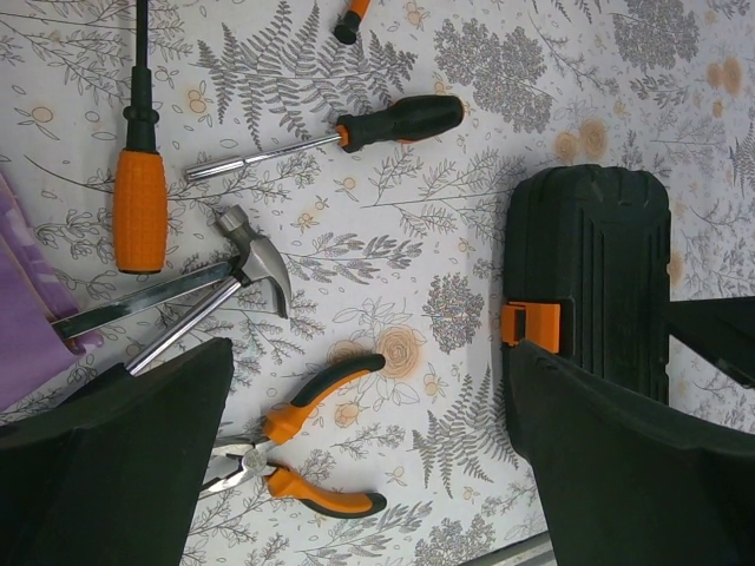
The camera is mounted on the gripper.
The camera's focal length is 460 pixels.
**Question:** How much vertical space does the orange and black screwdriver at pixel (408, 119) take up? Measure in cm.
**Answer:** Its top is 3.0 cm up.

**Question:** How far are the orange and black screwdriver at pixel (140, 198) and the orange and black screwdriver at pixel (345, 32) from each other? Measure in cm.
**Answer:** It comes to 17.5 cm.

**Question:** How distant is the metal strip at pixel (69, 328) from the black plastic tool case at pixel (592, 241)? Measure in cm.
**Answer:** Best guess: 33.9 cm.

